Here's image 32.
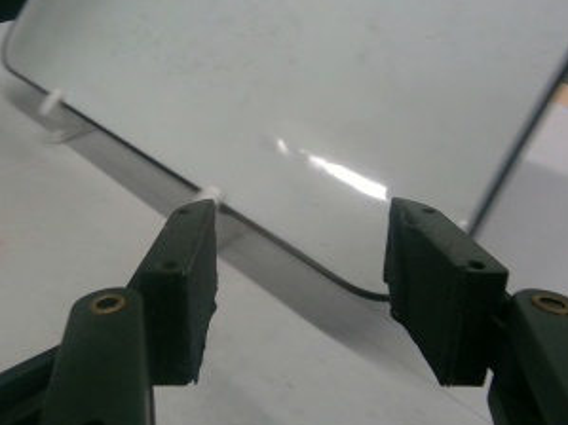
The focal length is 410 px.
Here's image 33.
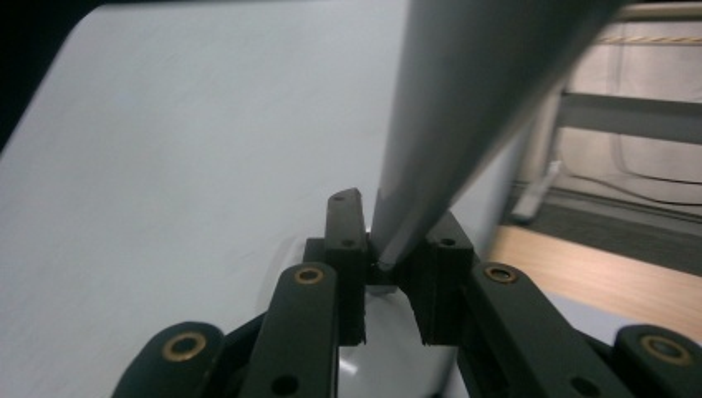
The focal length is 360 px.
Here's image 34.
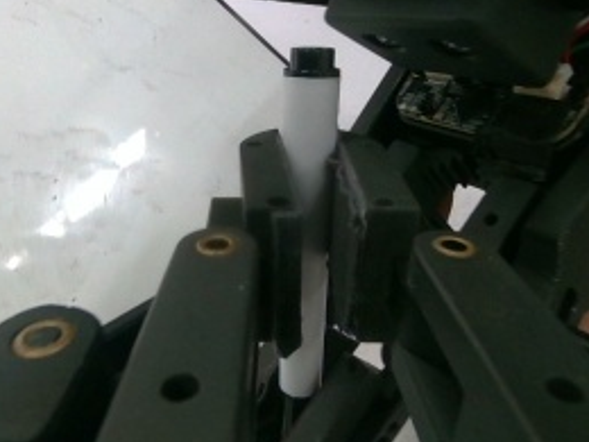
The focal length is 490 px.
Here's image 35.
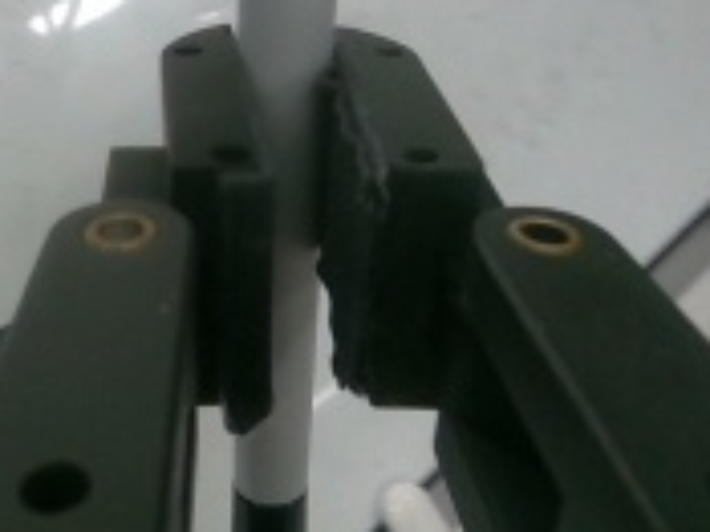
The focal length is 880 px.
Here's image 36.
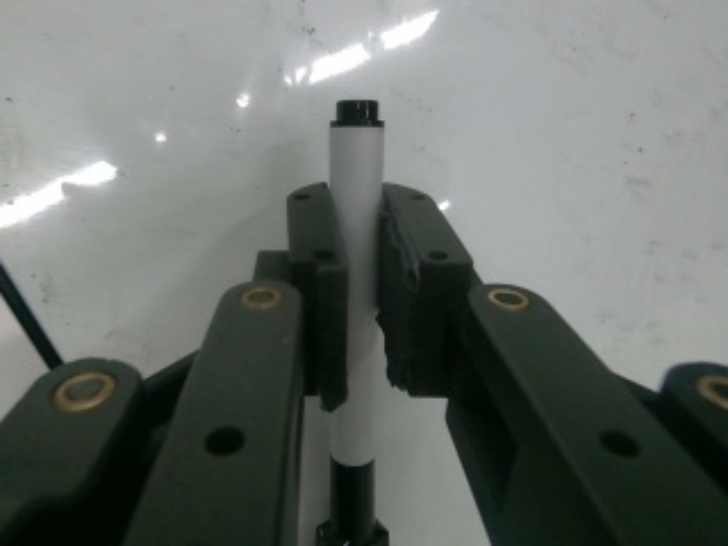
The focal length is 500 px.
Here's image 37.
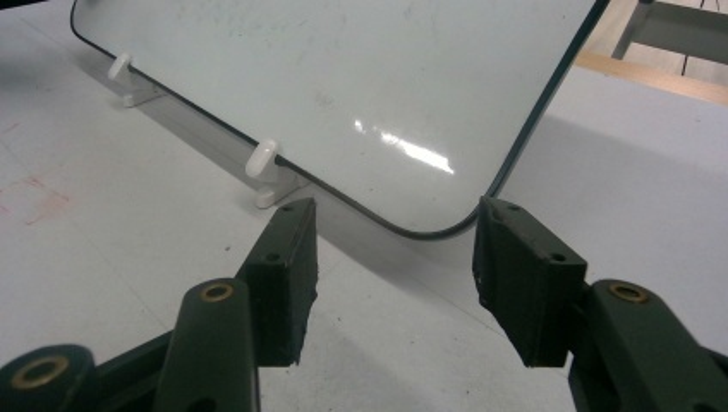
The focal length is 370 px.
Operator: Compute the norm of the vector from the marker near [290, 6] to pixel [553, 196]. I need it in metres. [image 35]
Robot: Approx. 0.168 meters.
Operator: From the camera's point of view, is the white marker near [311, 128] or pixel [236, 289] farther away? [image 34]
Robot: The white marker near [311, 128].
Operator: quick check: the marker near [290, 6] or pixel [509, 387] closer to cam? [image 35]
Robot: Pixel [509, 387].
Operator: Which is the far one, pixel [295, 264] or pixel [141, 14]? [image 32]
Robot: Pixel [141, 14].
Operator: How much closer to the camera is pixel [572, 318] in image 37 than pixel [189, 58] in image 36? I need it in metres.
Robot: 0.026 meters.
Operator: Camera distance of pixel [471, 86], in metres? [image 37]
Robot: Approx. 0.163 meters.
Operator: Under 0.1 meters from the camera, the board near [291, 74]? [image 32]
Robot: No.
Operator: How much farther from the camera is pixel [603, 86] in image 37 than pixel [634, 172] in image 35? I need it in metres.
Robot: 0.054 meters.
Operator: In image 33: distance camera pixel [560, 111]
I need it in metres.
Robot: Approx. 1.457 meters.
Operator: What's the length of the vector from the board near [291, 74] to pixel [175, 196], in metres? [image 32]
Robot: Approx. 0.106 meters.
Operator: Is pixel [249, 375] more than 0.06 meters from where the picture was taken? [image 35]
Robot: Yes.
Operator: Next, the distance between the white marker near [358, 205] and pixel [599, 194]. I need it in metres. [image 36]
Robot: Approx. 0.083 meters.
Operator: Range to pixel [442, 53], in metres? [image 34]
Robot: Approx. 0.102 meters.
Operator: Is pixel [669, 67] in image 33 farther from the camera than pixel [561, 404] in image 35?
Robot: Yes.
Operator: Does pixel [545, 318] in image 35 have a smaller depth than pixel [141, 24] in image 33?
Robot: Yes.
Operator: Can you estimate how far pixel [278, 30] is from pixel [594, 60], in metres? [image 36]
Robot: Approx. 0.089 meters.
